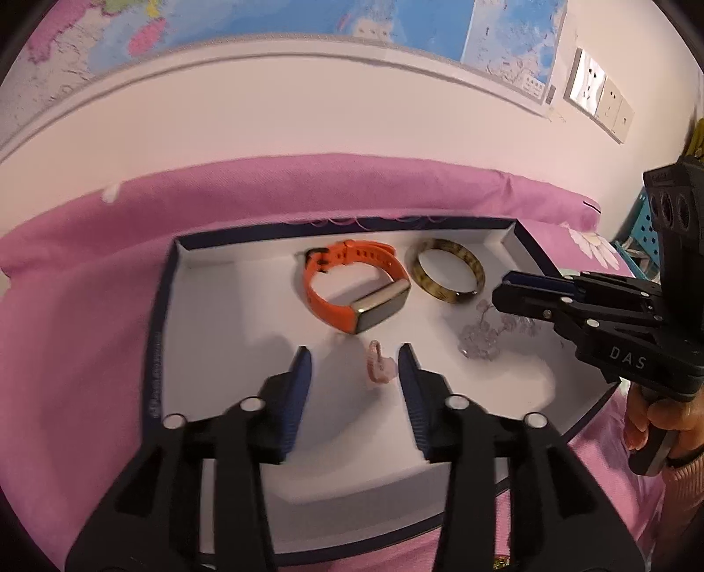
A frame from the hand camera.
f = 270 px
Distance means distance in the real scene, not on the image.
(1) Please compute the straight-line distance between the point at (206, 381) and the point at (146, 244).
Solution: Around 12.5 centimeters
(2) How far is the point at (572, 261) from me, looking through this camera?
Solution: Around 25.4 centimeters
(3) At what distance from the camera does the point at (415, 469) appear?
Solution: Around 11.4 centimeters
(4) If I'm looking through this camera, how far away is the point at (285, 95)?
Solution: Around 18.0 centimeters
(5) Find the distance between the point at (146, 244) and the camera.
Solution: Around 16.6 centimeters
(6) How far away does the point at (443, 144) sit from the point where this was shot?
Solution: Around 25.0 centimeters
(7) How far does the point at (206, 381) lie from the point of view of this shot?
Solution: Around 12.5 centimeters
